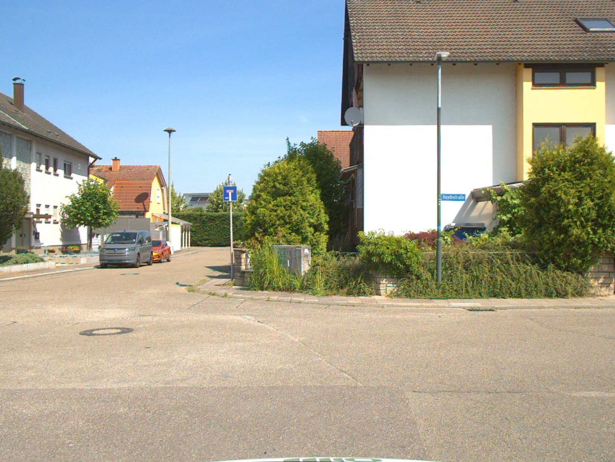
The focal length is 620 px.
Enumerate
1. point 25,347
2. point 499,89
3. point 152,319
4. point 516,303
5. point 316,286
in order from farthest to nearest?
point 499,89 > point 316,286 > point 516,303 > point 152,319 > point 25,347

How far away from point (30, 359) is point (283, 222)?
1416cm

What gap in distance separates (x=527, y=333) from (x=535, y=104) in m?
13.1

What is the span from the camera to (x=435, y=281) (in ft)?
45.7

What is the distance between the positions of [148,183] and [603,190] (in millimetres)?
53471

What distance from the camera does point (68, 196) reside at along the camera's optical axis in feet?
131

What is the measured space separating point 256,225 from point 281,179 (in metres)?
1.77

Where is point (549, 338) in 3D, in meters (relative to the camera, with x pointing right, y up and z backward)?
(3.35, -1.42, -8.63)

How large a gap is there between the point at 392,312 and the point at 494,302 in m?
2.78

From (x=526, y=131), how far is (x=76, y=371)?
17.3 m

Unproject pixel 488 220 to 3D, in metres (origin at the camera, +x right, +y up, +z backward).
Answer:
(6.17, 0.35, -21.19)

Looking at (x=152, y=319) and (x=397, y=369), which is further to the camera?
(x=152, y=319)

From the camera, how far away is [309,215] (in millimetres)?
21300

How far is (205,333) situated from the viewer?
9101 millimetres

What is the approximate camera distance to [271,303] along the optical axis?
42.9 feet

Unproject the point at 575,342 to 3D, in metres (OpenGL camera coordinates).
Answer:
(3.58, -1.41, -8.32)

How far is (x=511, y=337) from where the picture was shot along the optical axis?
28.7 ft

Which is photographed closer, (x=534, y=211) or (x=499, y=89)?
(x=534, y=211)

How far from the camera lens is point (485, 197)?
19679mm

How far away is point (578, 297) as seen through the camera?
13820 mm

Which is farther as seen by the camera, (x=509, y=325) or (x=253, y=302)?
(x=253, y=302)

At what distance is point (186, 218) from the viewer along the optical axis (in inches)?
3117

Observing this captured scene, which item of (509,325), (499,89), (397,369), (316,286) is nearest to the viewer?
(397,369)
